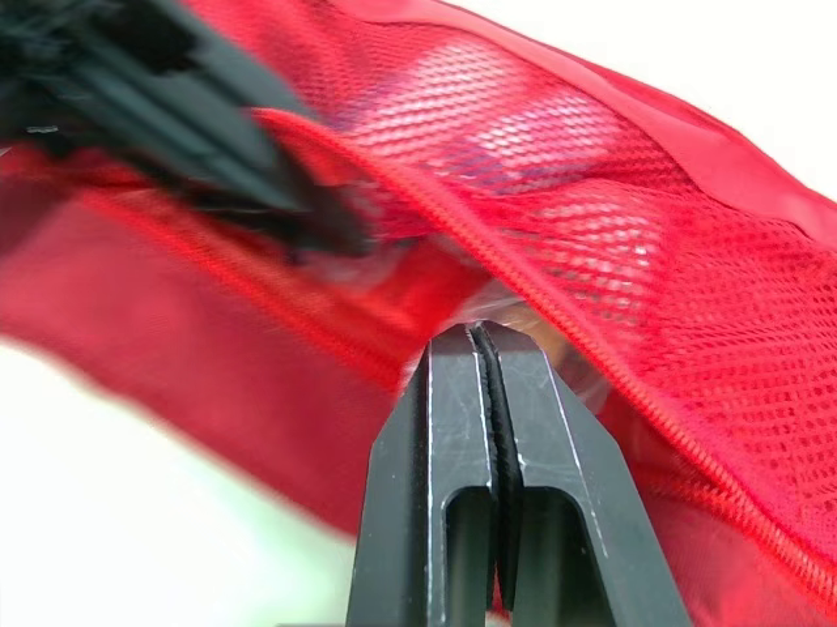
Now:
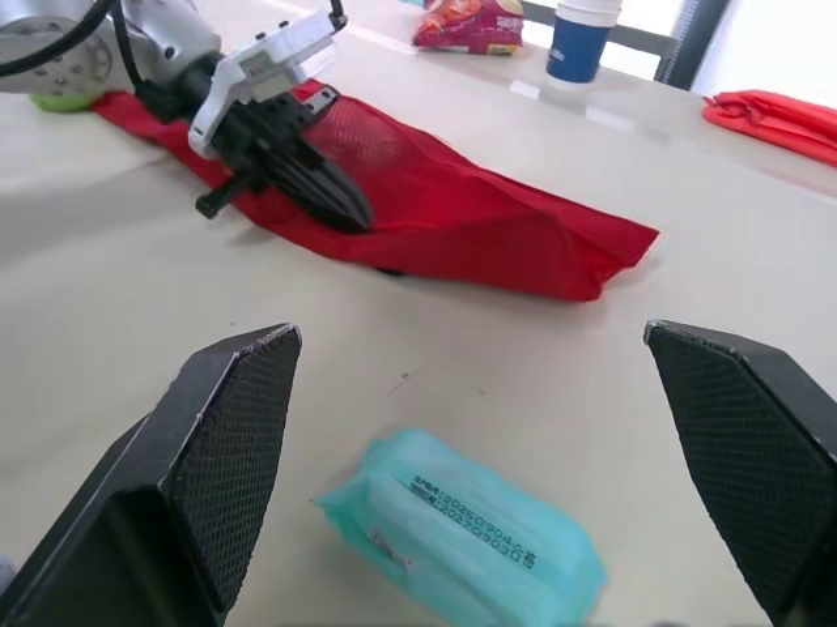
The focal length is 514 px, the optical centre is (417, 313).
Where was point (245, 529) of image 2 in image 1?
on the gripper
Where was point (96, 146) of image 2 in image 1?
out of view
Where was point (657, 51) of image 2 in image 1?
out of view
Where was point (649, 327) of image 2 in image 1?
on the gripper
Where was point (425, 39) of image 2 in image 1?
out of view
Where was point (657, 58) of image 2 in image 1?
out of view
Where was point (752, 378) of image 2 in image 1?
on the gripper
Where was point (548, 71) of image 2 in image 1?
out of view
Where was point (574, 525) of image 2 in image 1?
out of view
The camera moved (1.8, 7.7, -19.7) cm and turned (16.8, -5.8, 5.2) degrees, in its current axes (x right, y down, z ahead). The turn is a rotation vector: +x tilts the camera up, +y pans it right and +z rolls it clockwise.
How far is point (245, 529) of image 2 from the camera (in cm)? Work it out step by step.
In image 1: it moves with the camera, so can't triangulate
Estimated depth ≈ 7.3 cm
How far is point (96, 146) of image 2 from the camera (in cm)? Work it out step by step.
In image 1: out of view, so can't triangulate
Estimated depth ≈ 38.1 cm
